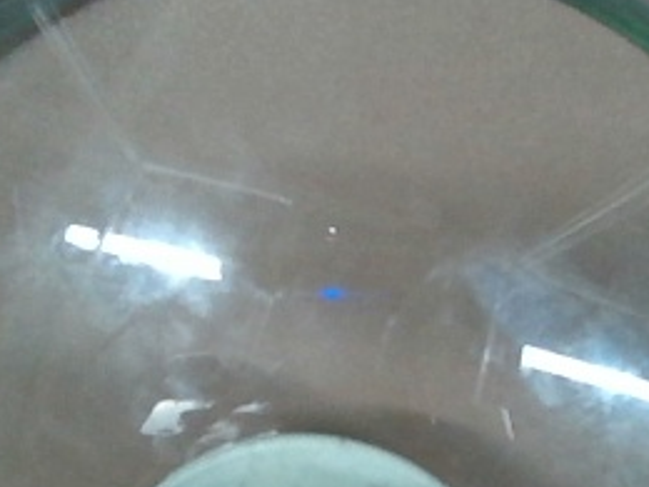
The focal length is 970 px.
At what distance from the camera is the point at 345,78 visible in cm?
18.1

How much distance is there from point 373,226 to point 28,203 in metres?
0.067

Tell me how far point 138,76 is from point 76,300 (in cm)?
4.6

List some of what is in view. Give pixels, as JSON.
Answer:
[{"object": "clear glass lid", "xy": [303, 300]}]

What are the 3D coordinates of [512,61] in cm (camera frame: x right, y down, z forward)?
(3.5, -3.3, 17.9)

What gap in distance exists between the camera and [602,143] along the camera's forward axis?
17.9cm

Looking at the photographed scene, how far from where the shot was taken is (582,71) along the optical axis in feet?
0.583

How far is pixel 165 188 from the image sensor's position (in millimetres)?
186

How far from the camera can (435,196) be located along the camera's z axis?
0.600 feet

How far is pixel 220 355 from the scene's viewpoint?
0.630 ft

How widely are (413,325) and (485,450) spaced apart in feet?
0.096

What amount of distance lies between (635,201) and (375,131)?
0.050 metres

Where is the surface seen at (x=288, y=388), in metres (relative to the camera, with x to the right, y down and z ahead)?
(-0.007, 0.029, 0.191)

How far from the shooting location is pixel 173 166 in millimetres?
185

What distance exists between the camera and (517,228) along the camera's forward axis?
0.598 ft
